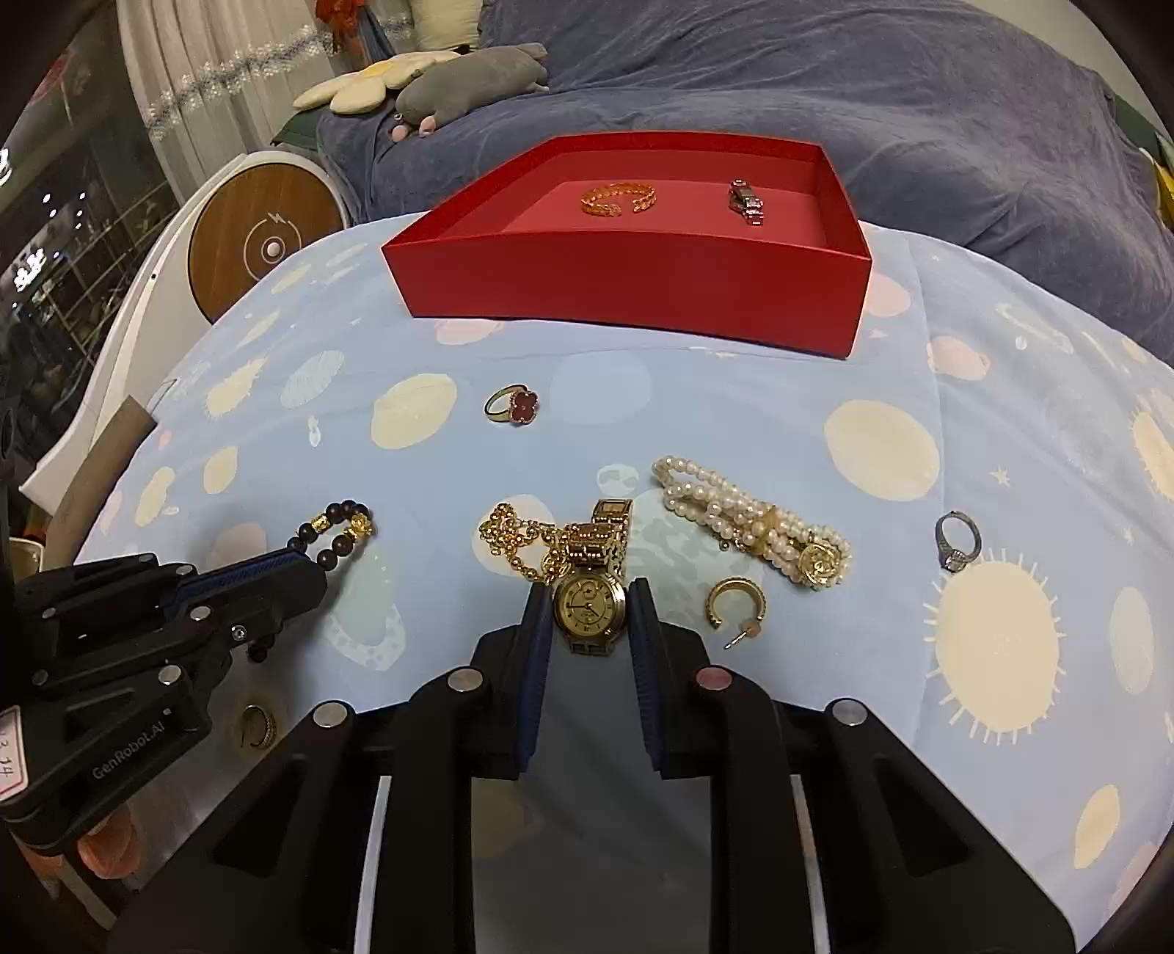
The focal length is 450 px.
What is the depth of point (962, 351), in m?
0.16
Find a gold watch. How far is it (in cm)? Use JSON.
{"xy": [588, 597], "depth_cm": 12.3}
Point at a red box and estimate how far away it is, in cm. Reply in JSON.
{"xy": [511, 246], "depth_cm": 18.5}
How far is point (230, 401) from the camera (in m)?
0.25
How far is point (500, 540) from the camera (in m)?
0.15
